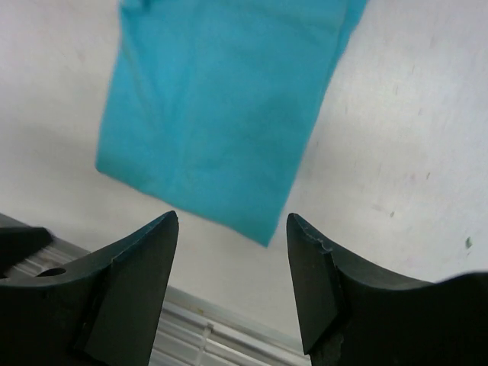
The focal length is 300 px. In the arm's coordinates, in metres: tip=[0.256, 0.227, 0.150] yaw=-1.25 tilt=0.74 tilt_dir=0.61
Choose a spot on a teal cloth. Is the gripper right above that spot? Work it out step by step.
Teal cloth: at (221, 80)
Going straight down, the gripper lands at: (268, 185)
Error right in the picture: about -0.040 m
Error up in the picture: about 0.085 m
Picture right, in the arm's axes = (cos(yaw), sin(yaw)) = (cos(-1.25), sin(-1.25)) = (0.315, -0.949)
Picture up, in the arm's axes = (-sin(yaw), cos(yaw)) = (0.949, 0.315)
Move = error right * picture right + error up * picture up = -0.040 * (0.315, -0.949) + 0.085 * (0.949, 0.315) = (0.068, 0.065) m
New position = tip + move = (0.256, 0.227) + (0.068, 0.065) = (0.324, 0.292) m
Length of the move = sqrt(0.068^2 + 0.065^2) = 0.094 m
Lined up (within 0.02 m)? 0.094 >= 0.02, so no
